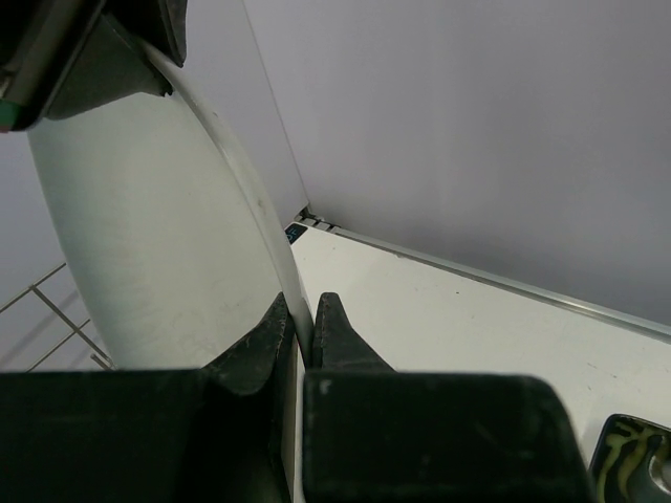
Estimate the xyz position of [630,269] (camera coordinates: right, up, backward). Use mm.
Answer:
(301, -14, -404)

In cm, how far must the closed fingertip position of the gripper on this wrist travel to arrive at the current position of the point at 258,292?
3.3

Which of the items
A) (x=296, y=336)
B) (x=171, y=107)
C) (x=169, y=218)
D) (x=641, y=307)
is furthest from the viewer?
(x=641, y=307)

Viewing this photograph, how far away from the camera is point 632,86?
30.6 centimetres

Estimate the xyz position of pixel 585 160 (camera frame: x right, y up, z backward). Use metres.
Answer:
(0.229, 0.084, -0.362)

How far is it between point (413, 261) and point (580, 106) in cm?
24.8

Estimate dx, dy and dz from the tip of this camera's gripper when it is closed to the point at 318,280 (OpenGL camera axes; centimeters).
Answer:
(-0.7, -1.5, -38.7)

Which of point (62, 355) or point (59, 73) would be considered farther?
point (62, 355)

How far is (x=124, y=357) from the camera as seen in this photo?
23.0cm

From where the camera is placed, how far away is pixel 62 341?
0.433m

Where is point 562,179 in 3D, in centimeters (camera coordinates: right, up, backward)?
(22.2, 7.2, -38.6)

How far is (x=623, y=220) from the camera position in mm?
376

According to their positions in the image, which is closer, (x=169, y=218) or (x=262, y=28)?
(x=169, y=218)

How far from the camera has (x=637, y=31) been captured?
286mm

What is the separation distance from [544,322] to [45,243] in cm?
50.2

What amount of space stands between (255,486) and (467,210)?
1.506 ft

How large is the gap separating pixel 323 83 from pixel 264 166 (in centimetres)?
14.8

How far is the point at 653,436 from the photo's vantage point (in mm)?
301

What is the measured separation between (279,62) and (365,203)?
0.710 ft

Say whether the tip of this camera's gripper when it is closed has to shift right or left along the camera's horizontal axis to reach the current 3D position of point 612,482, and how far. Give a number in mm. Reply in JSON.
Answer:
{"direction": "right", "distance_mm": 208}

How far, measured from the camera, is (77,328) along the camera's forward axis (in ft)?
1.443

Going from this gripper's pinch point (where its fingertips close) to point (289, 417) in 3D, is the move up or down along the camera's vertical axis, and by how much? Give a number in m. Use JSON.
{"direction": "down", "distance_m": 0.020}

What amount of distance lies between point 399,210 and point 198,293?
0.393 m

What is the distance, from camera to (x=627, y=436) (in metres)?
0.304

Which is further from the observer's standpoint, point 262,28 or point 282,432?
point 262,28

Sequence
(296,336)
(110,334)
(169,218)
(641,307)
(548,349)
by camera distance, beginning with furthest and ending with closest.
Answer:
(641,307), (548,349), (110,334), (169,218), (296,336)

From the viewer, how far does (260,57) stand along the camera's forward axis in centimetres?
52.2
